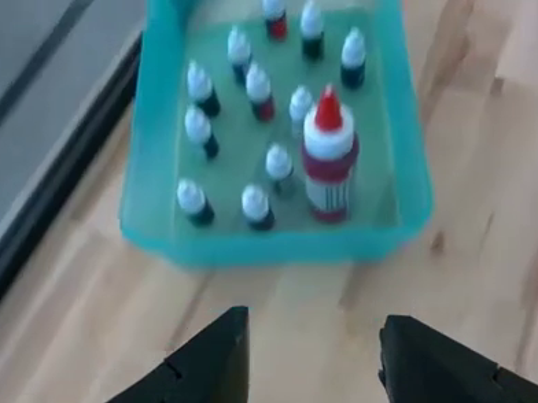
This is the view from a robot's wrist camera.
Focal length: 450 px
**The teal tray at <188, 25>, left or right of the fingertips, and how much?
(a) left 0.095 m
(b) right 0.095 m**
a

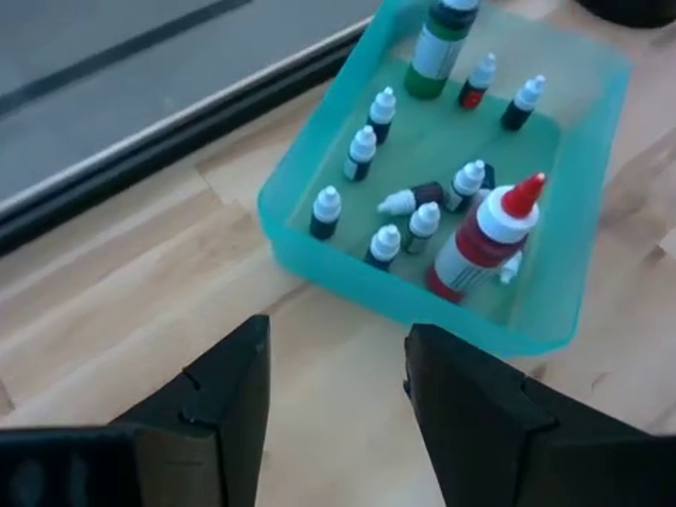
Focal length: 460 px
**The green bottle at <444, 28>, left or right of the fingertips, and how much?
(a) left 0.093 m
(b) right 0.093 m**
b

